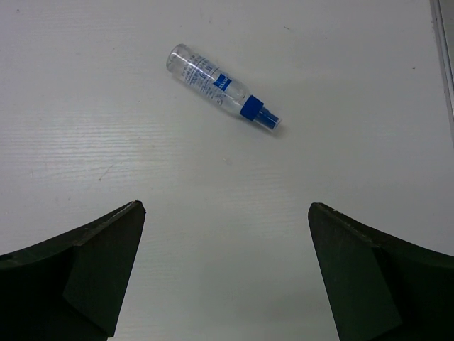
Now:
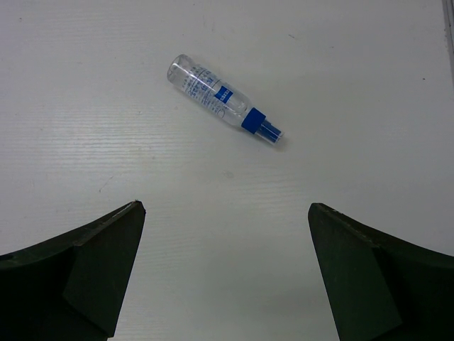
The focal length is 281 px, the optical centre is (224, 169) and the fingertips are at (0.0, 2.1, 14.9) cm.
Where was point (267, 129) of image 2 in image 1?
[265, 116]
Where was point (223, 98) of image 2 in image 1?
[222, 85]
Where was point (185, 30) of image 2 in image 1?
[183, 22]
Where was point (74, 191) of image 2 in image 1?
[73, 180]
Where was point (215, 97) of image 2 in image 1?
[214, 85]
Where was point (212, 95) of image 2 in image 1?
[211, 83]
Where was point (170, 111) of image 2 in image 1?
[169, 99]
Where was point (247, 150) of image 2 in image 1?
[246, 137]
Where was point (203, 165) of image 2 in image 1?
[203, 152]
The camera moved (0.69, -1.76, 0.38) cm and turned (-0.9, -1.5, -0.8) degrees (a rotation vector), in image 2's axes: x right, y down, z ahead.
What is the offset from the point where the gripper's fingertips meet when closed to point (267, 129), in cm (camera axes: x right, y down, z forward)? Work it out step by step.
Match in image 1: (265, 116)
Lens distortion: small
Corrected for the turn = (265, 116) rotated by (0.9, 1.5, 0.8) degrees = (273, 112)
Shift in y = 112 - 129 = -17 px
Pixels from centre = 112 - 169 = -57 px
Depth = (focal length * move down - pixels from centre * move ahead) / shift = (281 * (-1.76) - (-57) * 0.38) / (-17) = (-494.56 - (-21.66)) / (-17) = -472.9 / (-17) = 27.8 cm
Right of the camera = (x - centre x) * depth / focal length = (267 - 224) * 27.8 / 281 = 4.3 cm
Down from the camera = (y - centre y) * depth / focal length = (129 - 169) * 27.8 / 281 = -4.0 cm
Offset = (right, down, depth) - fingertips = (4.3, -4.0, 27.8) - (0.0, 2.1, 14.9) = (4.3, -6.1, 12.9) cm
Between the fingers? no
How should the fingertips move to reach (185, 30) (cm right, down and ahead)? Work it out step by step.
Match in image 1: (183, 22)
Lens distortion: small
Corrected for the turn = (183, 22) rotated by (0.9, 1.5, 0.8) degrees = (192, 16)
Shift in y = 16 - 30 = -14 px
Pixels from centre = 16 - 169 = -153 px
Depth = (focal length * move down - pixels from centre * move ahead) / shift = (281 * (-1.76) - (-153) * 0.38) / (-14) = (-494.56 - (-58.14)) / (-14) = -436.42 / (-14) = 31.2 cm
Right of the camera = (x - centre x) * depth / focal length = (185 - 224) * 31.2 / 281 = -4.3 cm
Down from the camera = (y - centre y) * depth / focal length = (30 - 169) * 31.2 / 281 = -15.4 cm
Offset = (right, down, depth) - fingertips = (-4.3, -15.4, 31.2) - (0.0, 2.1, 14.9) = (-4.3, -17.5, 16.3) cm
Between the fingers? no
